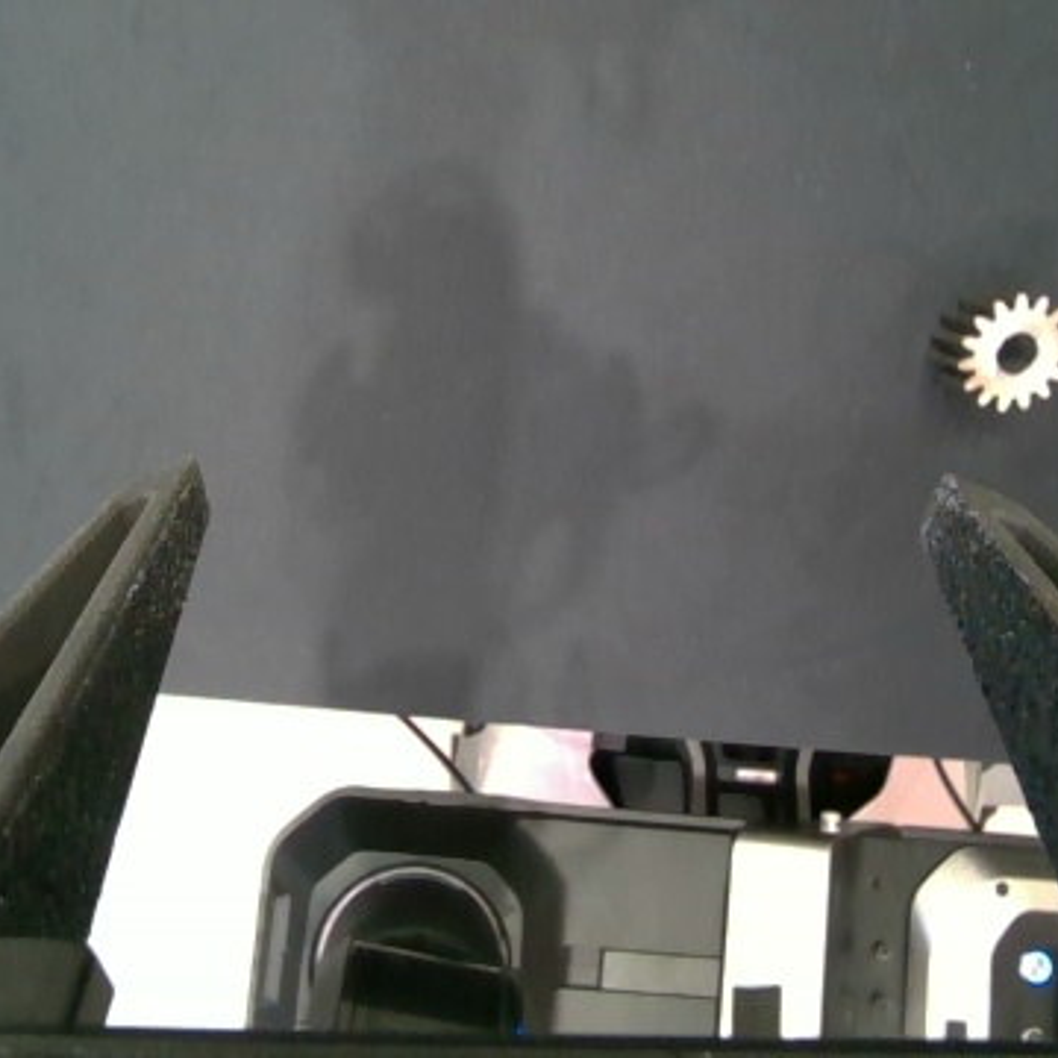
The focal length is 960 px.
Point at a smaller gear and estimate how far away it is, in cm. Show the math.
Position in the image: (1000, 348)
Edges: (996, 305), (1013, 403)
Span in pixels = √((1013 - 996)² + (403 - 305)²) = 99 px
True span ≈ 3.6 cm
Distance = focal length × true span / span in pixels = 960 × 3.6 / 99 = 34.9 cm
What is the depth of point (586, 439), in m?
0.374
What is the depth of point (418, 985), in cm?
34.0
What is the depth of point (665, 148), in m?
0.339
